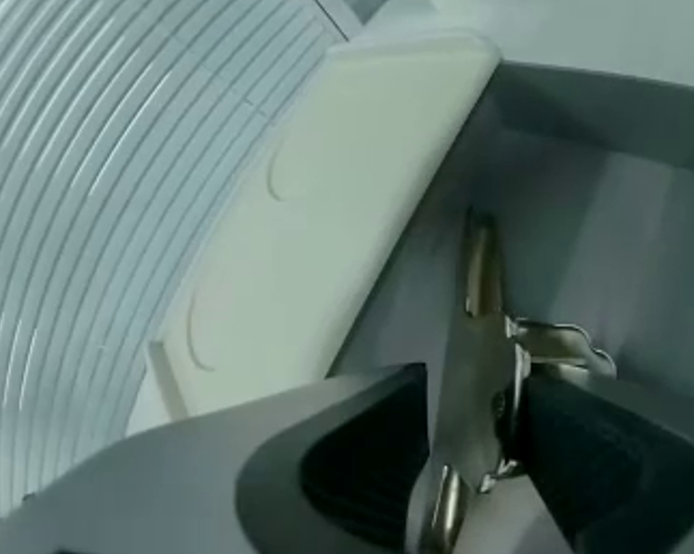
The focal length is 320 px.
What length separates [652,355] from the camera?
0.097 metres

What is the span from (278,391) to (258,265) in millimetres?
65

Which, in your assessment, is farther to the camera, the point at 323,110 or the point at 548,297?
the point at 323,110

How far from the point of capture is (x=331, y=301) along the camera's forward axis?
13.6 cm

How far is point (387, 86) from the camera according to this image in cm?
15.6

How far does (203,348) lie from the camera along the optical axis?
0.190 m

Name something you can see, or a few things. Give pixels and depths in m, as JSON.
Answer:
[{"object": "container", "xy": [645, 196], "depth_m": 0.107}]

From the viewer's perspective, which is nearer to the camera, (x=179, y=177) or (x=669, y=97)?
(x=669, y=97)

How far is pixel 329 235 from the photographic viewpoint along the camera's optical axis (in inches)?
5.85

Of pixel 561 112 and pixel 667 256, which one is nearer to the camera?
pixel 667 256

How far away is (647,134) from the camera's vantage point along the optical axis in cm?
9.5

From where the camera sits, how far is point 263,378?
0.150 metres

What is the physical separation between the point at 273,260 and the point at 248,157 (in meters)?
0.323

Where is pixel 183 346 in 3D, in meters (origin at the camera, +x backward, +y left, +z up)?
(-0.207, 0.099, -0.043)

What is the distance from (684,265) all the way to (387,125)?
0.156 meters

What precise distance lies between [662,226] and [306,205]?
0.576 feet

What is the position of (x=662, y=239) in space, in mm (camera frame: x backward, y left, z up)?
(-99, -138, 10)

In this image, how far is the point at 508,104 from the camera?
14.6 cm
